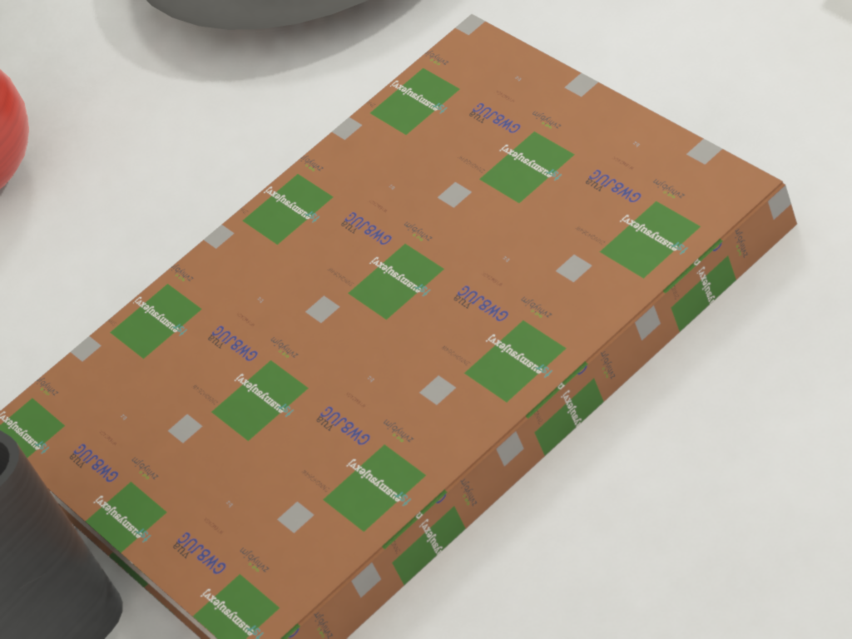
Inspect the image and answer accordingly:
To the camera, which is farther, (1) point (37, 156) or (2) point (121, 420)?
(1) point (37, 156)

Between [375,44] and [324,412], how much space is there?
201mm

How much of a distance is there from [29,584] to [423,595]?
0.400 feet

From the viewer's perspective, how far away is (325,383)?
2.723ft

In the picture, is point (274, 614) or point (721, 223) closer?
point (274, 614)

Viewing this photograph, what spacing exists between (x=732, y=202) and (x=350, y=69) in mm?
197

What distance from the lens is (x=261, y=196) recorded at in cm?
90.1

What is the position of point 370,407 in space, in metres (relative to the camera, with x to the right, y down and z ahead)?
(-0.018, 0.028, 0.817)

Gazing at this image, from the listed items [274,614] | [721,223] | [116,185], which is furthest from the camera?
[116,185]

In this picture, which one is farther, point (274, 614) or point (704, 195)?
point (704, 195)

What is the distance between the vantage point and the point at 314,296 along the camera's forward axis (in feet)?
2.817

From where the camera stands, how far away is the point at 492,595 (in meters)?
0.777

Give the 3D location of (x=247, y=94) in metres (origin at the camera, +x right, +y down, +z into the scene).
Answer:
(-0.069, -0.087, 0.974)

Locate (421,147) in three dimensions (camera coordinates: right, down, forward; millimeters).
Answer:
(-2, -61, 892)

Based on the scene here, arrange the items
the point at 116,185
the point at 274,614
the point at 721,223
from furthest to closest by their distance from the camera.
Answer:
the point at 116,185, the point at 721,223, the point at 274,614

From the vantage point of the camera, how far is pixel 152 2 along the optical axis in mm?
1004

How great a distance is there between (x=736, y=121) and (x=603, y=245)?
8.3cm

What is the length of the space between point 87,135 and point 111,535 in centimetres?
22.6

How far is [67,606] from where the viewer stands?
797 millimetres

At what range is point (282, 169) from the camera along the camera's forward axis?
3.080 ft

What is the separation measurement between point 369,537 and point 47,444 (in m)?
0.133

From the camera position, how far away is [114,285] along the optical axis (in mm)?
925

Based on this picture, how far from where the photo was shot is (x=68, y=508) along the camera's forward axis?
84.9cm
